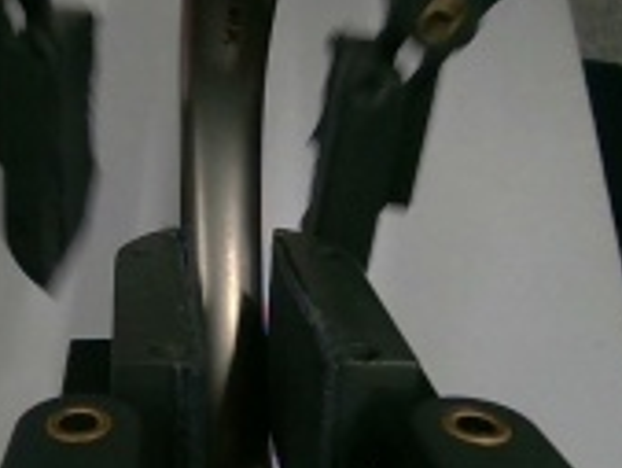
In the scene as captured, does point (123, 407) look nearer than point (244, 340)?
Yes

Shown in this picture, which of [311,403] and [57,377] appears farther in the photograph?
[57,377]

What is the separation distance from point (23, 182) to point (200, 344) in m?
0.054

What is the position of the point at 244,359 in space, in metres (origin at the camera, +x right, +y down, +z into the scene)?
(-0.008, 0.015, 0.094)

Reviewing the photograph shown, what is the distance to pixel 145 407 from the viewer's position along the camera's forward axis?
0.075 m

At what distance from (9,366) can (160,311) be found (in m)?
0.101

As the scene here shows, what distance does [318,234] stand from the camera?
4.25 inches

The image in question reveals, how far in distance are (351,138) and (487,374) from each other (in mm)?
92

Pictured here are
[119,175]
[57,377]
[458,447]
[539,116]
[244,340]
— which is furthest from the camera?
[539,116]

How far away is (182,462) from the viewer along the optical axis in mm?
76

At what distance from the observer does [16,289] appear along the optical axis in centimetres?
17.8

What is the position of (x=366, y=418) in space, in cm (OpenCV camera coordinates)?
(0.5, 1.7, 7.6)

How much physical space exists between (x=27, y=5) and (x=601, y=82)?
249 mm

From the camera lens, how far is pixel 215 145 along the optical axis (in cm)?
10.8

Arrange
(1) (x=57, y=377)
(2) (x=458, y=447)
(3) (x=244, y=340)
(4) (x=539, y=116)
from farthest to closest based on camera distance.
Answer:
(4) (x=539, y=116) > (1) (x=57, y=377) > (3) (x=244, y=340) > (2) (x=458, y=447)

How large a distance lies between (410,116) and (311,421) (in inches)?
2.09

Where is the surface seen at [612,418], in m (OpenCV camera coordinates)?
(0.063, 0.040, 0.186)

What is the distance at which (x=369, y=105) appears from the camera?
0.112 meters

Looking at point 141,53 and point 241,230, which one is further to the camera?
point 141,53

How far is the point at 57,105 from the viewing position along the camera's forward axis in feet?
0.372

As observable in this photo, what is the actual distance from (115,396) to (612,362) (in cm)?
14.6

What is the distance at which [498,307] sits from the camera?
0.194 meters

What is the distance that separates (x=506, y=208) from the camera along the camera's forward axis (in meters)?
0.207
